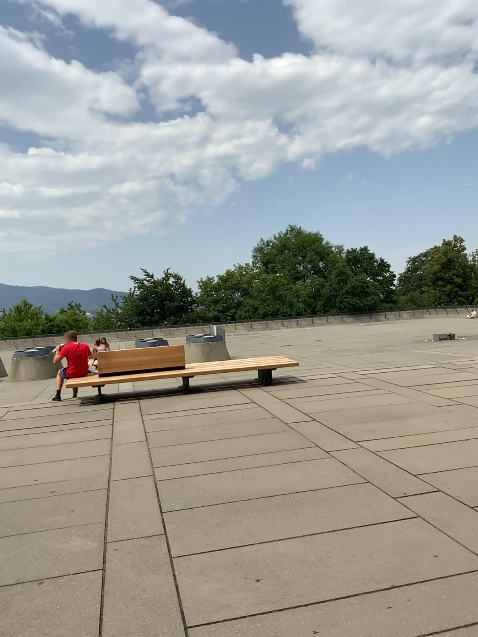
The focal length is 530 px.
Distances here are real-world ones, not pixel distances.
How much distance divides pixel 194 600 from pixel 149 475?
6.94 ft

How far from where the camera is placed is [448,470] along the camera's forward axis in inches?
172

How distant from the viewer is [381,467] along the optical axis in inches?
179

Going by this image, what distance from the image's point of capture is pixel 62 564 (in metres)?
3.19

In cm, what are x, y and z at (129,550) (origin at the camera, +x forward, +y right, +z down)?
(334, -70, 147)

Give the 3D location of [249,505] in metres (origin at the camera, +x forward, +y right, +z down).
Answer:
(3.93, 0.07, 1.40)

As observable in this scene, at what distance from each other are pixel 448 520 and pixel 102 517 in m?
2.40

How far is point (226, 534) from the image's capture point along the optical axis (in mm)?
3447

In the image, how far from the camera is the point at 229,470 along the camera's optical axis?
15.6ft

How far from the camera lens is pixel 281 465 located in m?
4.80

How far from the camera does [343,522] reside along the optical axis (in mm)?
3531

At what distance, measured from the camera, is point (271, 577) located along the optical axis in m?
2.90

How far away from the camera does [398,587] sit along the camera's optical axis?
273cm

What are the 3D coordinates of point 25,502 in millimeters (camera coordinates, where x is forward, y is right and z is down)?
(4219, -1710, 1480)
